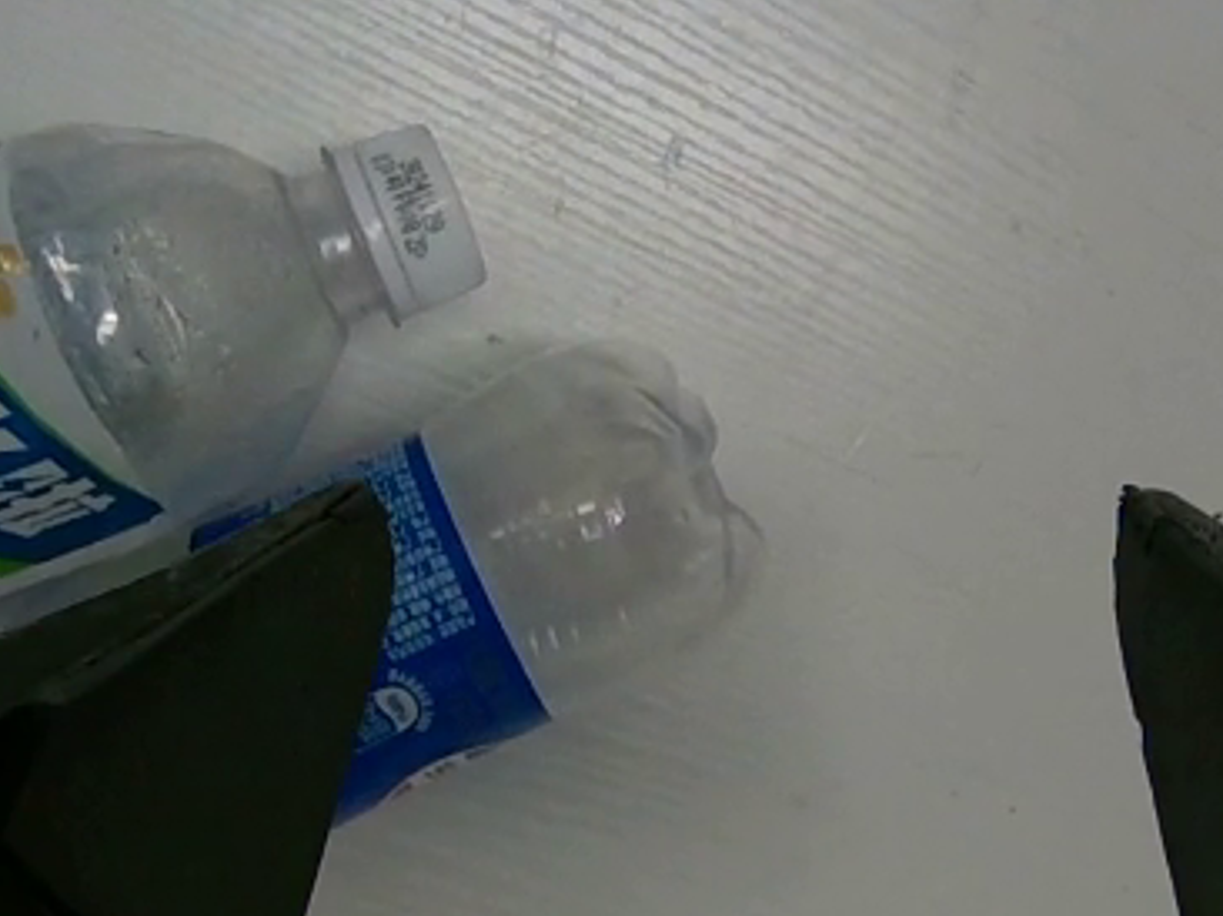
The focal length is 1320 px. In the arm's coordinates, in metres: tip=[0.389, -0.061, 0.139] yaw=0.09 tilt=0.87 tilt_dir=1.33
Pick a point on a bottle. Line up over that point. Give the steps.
Bottle: pixel (58, 342)
Where the gripper would land: (611, 440)
Gap right in the image ≈ -0.080 m
Gap up in the image ≈ 0.019 m
Image right, in the arm's axes = (cos(yaw), sin(yaw)) = (cos(0.09), sin(0.09)) = (0.996, 0.090)
Image up, in the arm's axes = (-sin(yaw), cos(yaw)) = (-0.090, 0.996)
Move = gap right × image right + gap up × image up = -0.080 × (0.996, 0.090) + 0.019 × (-0.090, 0.996) = (-0.081, 0.012) m
Target = tip + move = (0.389, -0.061) + (-0.081, 0.012) = (0.308, -0.049) m
Distance to move = √((-0.081)² + 0.012²) = 0.082 m
Lined up before the move (within 0.02 m)? 0.082 ≥ 0.02, so no
